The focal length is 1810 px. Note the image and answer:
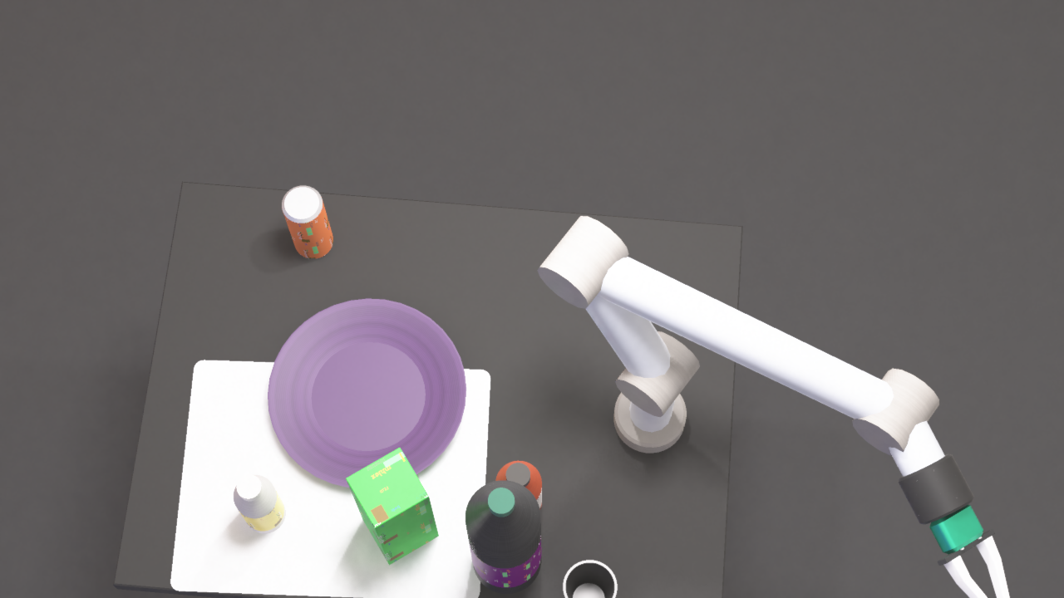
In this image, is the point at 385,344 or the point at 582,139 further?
the point at 582,139

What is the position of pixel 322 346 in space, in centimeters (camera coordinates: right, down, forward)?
(-27.9, 6.3, 240.4)

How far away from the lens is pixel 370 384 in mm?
2391

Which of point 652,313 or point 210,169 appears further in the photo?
point 210,169

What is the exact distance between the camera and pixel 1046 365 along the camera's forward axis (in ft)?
10.671

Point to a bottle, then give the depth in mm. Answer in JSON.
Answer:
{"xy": [504, 536], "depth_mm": 2057}

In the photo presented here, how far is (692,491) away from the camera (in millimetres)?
2341

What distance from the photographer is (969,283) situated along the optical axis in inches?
130.23

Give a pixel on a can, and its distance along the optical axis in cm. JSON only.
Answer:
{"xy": [307, 222], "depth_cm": 233.6}

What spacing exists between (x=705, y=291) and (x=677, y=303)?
1.332 feet

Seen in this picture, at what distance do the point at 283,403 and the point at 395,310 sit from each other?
7.55 inches

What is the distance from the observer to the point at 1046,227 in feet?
10.975

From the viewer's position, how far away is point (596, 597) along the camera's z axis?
7.513 feet

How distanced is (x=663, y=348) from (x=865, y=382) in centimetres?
23.9

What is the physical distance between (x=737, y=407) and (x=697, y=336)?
47.11 inches

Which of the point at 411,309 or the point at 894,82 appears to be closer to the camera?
the point at 411,309

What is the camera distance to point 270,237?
2469mm

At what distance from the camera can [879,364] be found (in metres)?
3.255

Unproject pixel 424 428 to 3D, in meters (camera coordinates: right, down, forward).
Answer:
(-0.141, 0.170, 2.364)
